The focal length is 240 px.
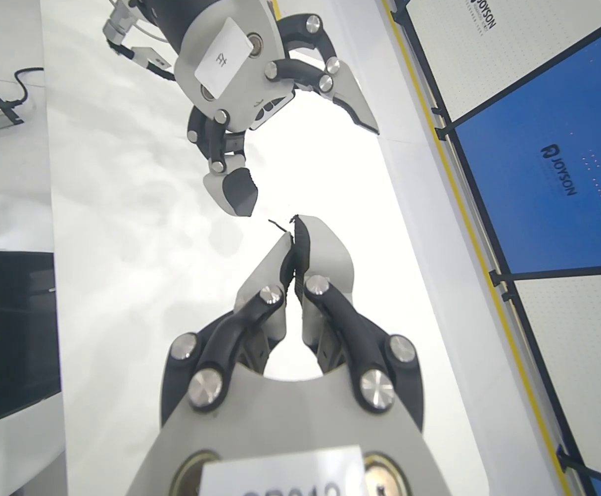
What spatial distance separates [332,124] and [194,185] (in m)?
0.327

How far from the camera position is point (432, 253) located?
1.649 metres

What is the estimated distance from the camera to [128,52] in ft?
0.516

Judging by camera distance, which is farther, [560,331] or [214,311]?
[560,331]

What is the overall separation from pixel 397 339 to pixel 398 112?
88.38 inches

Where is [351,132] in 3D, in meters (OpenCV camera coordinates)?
(0.120, -0.267, 0.494)

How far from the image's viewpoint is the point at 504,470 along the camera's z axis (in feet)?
5.074

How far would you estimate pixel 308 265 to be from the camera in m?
0.100

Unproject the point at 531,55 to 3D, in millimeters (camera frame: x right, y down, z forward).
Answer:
(1638, -1366, 1491)

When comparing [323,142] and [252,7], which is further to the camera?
[323,142]

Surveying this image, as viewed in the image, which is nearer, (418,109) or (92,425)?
(92,425)

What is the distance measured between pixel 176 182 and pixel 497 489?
8.088 ft

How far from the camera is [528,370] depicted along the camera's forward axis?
1.831 meters

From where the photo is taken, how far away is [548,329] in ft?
5.761

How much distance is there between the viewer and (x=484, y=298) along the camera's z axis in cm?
182.8

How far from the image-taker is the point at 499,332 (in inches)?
71.89

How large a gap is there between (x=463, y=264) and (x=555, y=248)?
58.3 centimetres
